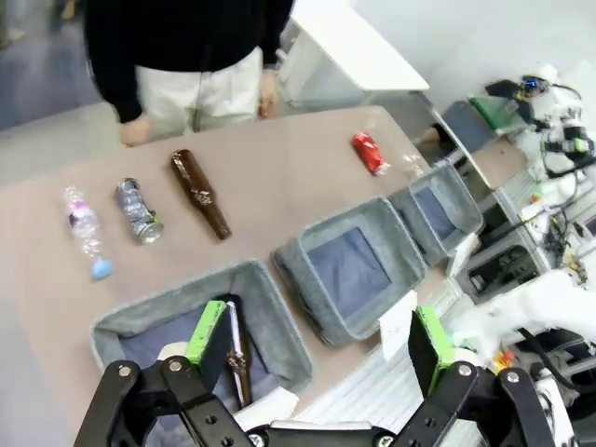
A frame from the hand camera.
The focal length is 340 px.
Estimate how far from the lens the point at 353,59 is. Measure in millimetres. About 1269 millimetres
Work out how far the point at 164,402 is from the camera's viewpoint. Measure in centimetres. About 9.3 centimetres
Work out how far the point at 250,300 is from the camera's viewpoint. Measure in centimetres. About 54.9 centimetres
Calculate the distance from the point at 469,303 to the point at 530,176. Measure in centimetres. About 178.6 centimetres
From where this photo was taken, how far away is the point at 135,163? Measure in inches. About 24.5 inches
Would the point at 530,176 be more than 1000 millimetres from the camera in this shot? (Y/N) Y
